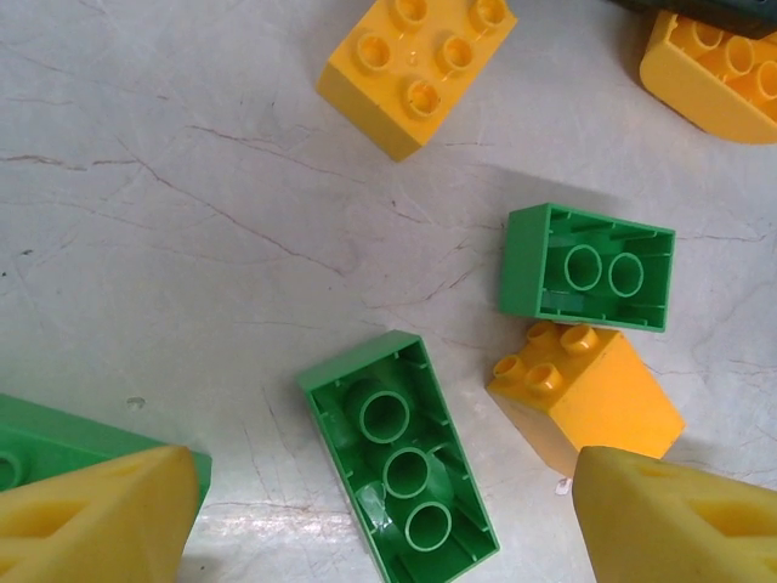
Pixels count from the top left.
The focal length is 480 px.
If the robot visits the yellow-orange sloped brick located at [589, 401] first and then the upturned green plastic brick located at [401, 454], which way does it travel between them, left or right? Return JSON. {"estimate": "left"}
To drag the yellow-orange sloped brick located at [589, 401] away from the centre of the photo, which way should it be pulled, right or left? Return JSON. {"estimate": "right"}
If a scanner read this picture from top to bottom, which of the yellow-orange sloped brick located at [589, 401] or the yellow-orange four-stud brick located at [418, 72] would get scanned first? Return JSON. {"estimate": "the yellow-orange four-stud brick"}
